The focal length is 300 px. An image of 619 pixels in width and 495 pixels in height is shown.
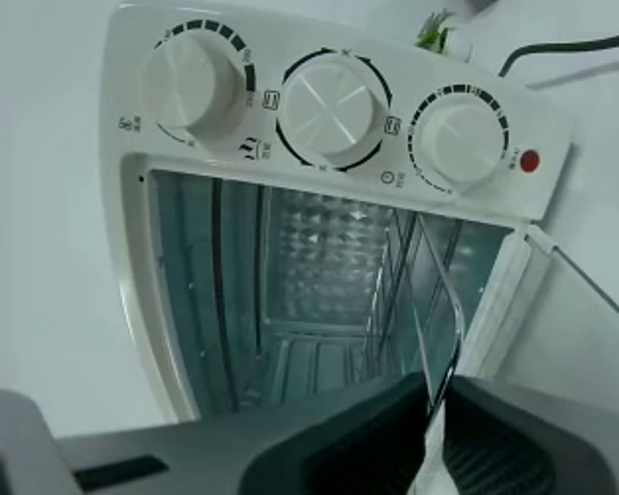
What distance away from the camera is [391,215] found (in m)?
0.410

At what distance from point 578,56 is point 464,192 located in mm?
146

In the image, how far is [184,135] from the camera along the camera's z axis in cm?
13.9

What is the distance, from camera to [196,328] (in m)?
0.251

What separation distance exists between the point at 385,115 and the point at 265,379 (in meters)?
0.390

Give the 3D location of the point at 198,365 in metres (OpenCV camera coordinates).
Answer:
(-0.096, 0.096, 0.256)

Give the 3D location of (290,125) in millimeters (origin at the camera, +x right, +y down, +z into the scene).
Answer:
(-9, -47, 117)

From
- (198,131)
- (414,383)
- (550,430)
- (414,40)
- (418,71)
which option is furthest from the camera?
(414,40)

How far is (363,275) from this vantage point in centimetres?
45.7

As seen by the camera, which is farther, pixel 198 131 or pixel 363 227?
pixel 363 227

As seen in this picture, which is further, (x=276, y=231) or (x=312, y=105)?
(x=276, y=231)

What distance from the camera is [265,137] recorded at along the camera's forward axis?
13.5cm

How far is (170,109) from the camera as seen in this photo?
4.67 inches

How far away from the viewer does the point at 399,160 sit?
0.434 ft

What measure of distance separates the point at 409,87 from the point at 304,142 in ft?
0.173

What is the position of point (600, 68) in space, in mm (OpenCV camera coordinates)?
(169, -116, 104)

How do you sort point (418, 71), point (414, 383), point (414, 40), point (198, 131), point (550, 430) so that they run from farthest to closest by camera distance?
point (414, 40) > point (198, 131) > point (418, 71) > point (414, 383) > point (550, 430)

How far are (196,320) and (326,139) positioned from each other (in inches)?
7.56

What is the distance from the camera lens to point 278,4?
0.394 m

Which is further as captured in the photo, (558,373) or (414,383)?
(558,373)

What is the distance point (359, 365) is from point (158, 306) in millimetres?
331

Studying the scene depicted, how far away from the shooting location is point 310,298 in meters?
0.483
